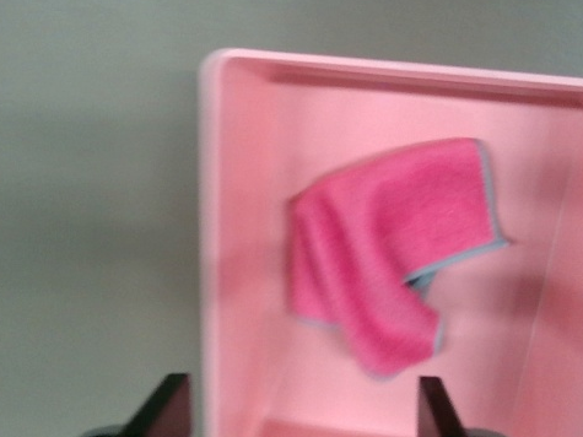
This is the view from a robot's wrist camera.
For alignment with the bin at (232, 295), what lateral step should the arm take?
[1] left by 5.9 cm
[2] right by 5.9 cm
1
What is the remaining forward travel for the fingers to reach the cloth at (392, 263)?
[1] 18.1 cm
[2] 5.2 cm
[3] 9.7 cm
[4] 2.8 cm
1
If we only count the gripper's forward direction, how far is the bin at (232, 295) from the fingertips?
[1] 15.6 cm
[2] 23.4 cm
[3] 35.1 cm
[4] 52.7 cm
1
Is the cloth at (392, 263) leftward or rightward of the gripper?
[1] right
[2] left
1
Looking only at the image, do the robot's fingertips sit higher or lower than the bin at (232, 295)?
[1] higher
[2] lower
2
